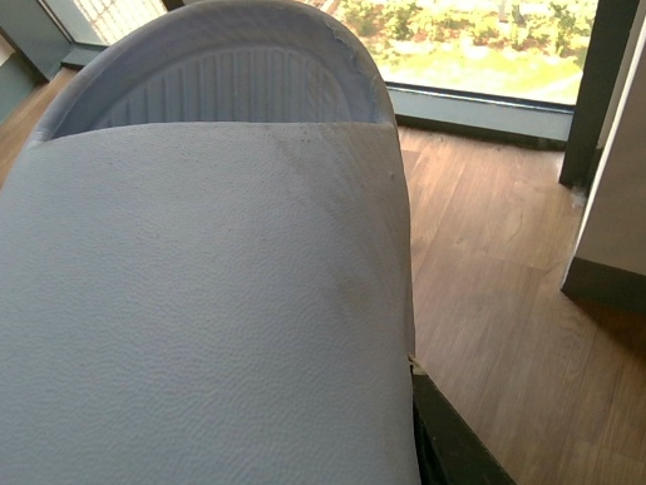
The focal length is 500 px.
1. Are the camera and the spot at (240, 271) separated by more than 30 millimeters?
Yes
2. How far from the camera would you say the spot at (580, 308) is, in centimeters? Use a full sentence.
The distance between the lens and the spot at (580, 308) is 78 centimeters.
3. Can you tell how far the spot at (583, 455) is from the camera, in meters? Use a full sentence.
The distance from the camera to the spot at (583, 455) is 0.66 meters.
